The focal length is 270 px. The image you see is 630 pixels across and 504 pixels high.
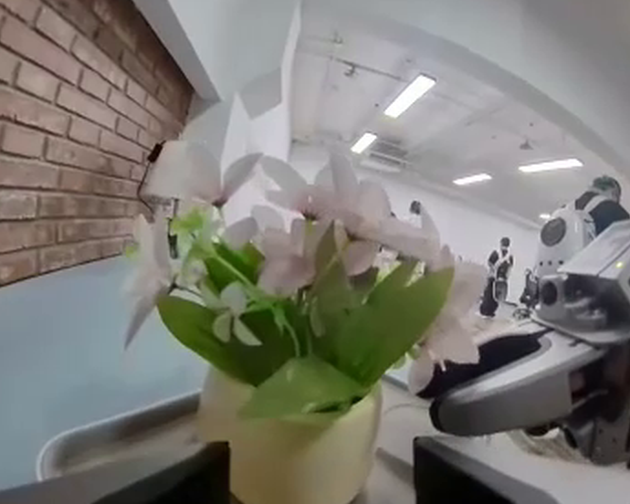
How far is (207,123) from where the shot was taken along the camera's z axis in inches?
42.09

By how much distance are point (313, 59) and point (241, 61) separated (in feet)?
7.508

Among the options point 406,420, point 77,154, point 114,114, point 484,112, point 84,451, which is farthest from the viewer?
point 484,112

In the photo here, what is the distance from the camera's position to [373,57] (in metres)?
2.643

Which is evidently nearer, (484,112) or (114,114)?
(114,114)

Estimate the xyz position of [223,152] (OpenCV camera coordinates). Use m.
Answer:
(-0.365, -0.413, 1.093)

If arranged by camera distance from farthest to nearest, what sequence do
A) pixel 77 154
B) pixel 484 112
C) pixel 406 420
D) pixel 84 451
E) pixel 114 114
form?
pixel 484 112 > pixel 114 114 > pixel 77 154 > pixel 406 420 > pixel 84 451

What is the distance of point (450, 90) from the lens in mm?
2798

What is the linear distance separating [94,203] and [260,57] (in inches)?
34.66

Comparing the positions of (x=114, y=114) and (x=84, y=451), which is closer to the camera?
(x=84, y=451)

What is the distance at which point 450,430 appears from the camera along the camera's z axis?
0.111m

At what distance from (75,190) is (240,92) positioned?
815mm

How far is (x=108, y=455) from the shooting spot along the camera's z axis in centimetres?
11.9

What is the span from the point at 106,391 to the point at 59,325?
0.555 feet

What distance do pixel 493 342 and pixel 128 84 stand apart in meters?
0.941

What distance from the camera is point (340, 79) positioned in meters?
3.162

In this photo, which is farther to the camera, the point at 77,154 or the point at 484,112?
the point at 484,112

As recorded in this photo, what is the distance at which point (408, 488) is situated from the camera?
0.141 meters

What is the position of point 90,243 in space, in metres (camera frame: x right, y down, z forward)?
(-0.567, -0.044, 0.590)

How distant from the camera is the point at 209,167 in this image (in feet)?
2.619

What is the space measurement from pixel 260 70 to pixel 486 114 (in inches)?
122.68

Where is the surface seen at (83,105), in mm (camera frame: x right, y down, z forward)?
(-499, -350, 484)

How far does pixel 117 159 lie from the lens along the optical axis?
66.4 centimetres
